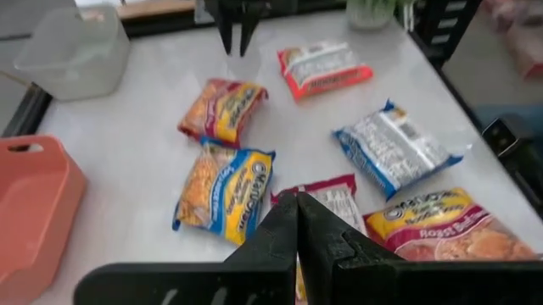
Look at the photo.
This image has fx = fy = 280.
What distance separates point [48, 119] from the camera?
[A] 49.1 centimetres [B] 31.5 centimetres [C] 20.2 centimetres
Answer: A
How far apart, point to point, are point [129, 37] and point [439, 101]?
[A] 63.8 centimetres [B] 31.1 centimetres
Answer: A
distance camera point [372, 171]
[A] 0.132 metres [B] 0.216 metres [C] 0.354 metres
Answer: C
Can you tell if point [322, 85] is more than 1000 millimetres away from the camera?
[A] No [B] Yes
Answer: A
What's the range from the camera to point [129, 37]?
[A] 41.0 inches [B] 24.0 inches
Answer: B
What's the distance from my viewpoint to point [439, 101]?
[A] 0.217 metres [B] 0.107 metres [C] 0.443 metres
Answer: C
